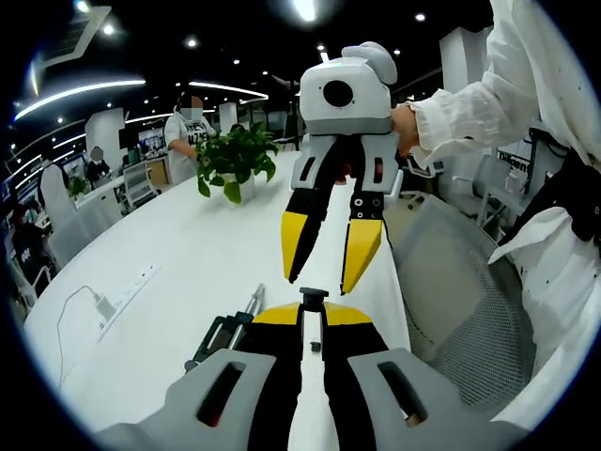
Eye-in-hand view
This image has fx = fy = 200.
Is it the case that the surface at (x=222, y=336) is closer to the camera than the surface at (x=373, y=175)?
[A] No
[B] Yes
[A]
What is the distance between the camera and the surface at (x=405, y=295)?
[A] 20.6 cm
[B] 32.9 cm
[B]
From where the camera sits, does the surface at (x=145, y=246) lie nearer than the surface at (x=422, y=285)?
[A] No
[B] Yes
[A]
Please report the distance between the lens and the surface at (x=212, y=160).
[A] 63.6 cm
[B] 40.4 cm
[A]
